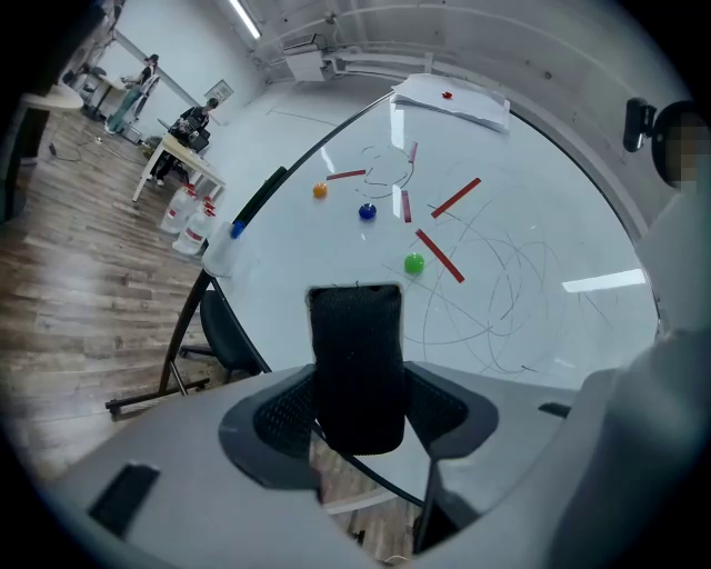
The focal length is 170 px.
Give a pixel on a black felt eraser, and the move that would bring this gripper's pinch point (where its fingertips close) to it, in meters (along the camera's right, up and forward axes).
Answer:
[356,367], offset (-0.008, 0.004, -0.018)

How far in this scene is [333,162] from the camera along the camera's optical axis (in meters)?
0.312

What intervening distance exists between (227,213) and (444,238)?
2.433 meters

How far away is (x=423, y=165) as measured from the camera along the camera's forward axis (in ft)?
0.877

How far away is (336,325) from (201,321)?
100.5 centimetres

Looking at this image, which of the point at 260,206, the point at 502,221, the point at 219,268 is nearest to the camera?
the point at 502,221

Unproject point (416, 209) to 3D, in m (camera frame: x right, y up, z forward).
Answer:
(0.099, 0.123, 0.260)

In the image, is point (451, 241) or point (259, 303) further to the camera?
point (259, 303)

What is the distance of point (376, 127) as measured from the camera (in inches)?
11.96

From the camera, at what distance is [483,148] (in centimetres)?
24.4

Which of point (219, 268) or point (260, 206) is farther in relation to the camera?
point (260, 206)

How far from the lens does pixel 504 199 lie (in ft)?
0.742

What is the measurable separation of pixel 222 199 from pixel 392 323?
277.5cm

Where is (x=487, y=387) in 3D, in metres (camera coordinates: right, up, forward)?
(0.060, -0.048, 0.059)

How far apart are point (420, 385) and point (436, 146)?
1.324 feet

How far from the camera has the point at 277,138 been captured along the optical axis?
1.769 metres

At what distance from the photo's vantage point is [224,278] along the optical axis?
1.116 feet

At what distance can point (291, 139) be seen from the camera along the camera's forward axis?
1.687 m
